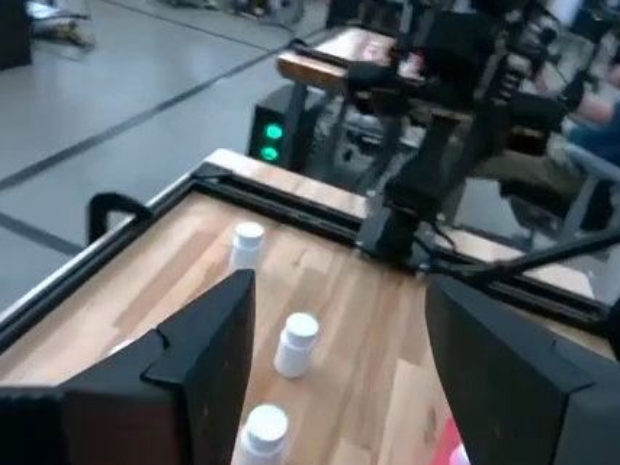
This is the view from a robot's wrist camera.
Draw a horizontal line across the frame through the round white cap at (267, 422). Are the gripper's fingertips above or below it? The gripper's fingertips appear above the round white cap at (267, 422) in the frame.
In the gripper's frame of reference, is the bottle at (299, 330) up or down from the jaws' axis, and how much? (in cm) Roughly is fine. For the arm to point straight at the bottle at (299, 330), its up/down shift in the gripper's frame is 24 cm down.
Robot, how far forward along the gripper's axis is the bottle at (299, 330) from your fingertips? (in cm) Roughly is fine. About 35 cm, forward only.
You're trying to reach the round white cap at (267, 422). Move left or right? Looks like left.
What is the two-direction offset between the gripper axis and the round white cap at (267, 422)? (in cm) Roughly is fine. Shift 4 cm to the left and 26 cm down.
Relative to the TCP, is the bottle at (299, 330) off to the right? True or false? false
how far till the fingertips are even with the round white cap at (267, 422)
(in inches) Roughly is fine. Estimated 9 in.
